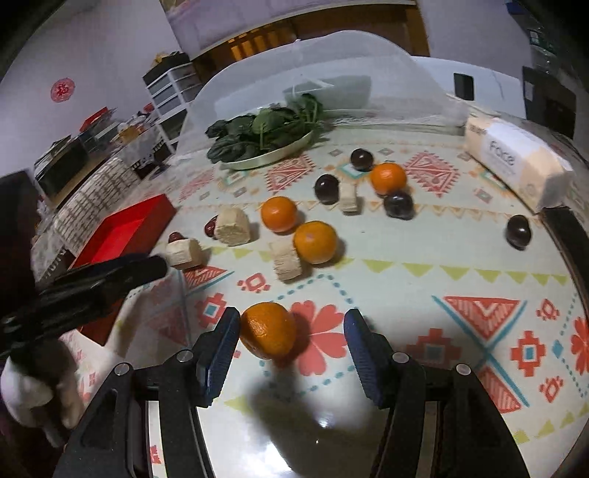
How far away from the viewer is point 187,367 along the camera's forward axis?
0.223 feet

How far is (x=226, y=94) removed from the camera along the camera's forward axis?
458mm

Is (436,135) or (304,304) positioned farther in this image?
(436,135)

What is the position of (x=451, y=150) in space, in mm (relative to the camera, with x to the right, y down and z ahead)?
(228, -147, 235)

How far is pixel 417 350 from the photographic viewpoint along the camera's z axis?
11.2 centimetres

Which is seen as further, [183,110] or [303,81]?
[183,110]

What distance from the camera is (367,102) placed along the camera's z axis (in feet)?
1.039

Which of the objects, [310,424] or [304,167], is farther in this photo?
[304,167]

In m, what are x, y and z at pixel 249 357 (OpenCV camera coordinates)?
(-0.028, 0.071, 0.142)

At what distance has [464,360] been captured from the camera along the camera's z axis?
95mm

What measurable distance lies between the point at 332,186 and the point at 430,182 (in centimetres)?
11.2

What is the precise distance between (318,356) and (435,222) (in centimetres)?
14.8

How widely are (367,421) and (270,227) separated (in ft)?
0.563

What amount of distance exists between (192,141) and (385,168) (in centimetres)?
52.9

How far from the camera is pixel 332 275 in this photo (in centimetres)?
16.7

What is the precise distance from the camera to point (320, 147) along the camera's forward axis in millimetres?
322

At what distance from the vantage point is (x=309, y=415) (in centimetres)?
10.7
